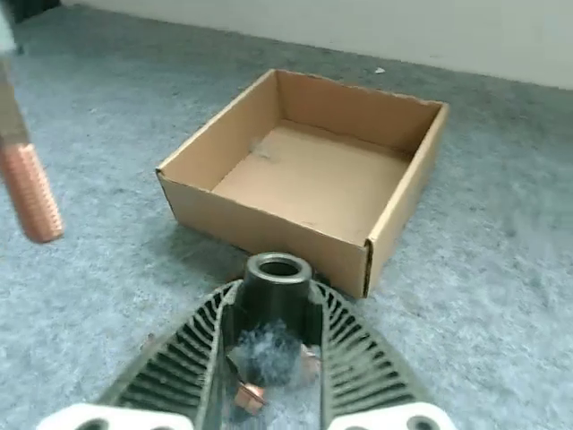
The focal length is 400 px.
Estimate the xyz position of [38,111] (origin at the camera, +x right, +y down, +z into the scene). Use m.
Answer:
(-0.273, -0.109, 0.427)

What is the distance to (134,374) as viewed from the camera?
8.3cm

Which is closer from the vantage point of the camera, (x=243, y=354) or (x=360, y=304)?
(x=243, y=354)

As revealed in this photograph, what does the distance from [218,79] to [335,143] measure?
7.05 inches

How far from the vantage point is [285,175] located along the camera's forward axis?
32.8cm

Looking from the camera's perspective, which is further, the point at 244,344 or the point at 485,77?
the point at 485,77

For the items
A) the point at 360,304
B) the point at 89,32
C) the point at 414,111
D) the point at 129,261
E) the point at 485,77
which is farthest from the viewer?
the point at 89,32

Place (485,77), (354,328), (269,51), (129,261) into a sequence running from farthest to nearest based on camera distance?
(269,51), (485,77), (129,261), (354,328)

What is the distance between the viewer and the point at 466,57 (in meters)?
0.416

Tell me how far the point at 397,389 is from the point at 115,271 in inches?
9.27

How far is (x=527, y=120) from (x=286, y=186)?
22.7cm

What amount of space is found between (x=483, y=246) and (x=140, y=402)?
0.804 feet

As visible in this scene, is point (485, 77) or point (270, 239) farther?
point (485, 77)

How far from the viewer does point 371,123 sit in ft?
1.117

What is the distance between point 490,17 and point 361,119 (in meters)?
0.171

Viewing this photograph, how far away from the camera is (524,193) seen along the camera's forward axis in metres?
0.300

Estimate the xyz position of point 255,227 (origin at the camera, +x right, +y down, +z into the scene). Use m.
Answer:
(-0.025, 0.007, 0.247)

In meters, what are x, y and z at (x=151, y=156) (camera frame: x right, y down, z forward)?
(-0.128, -0.052, 0.359)

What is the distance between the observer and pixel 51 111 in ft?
1.389

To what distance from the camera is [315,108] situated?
363mm

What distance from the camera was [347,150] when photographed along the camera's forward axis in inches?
13.61

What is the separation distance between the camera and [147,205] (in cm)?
31.5

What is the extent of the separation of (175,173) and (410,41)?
301mm
